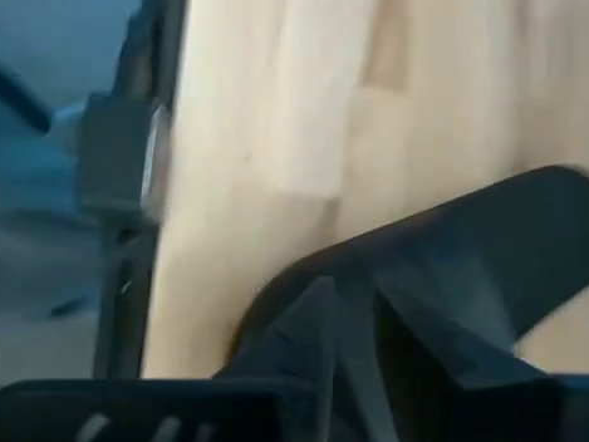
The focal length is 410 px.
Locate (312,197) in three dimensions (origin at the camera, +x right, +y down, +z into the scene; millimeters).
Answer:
(10, -13, 236)

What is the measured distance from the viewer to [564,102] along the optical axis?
0.942 ft

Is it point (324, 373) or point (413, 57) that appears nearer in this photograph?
point (324, 373)

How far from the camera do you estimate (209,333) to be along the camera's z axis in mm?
214

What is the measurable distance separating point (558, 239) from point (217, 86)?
21.6cm

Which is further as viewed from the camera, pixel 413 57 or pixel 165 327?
pixel 413 57

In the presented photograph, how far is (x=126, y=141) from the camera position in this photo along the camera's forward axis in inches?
6.89

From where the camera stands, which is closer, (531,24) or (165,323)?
(165,323)

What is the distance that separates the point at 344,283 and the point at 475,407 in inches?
4.76

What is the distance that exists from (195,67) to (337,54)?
8.6cm

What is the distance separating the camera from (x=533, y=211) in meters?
0.229

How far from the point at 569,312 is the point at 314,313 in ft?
0.881

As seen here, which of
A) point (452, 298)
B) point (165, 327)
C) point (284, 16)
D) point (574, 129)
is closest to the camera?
point (452, 298)

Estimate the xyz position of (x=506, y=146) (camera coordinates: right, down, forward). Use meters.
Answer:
(0.146, -0.051, 0.271)

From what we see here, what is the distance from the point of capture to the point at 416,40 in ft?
0.869

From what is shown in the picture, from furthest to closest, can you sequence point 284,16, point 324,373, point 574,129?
point 574,129 > point 284,16 > point 324,373

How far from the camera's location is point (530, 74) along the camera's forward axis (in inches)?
11.13

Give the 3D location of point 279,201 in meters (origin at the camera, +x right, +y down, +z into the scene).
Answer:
(-0.008, -0.011, 0.231)

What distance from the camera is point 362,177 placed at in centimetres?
24.5

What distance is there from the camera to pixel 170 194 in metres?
0.218

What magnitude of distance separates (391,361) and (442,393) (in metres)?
0.026

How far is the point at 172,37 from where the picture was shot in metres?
0.226

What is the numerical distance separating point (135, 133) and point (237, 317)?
0.104m
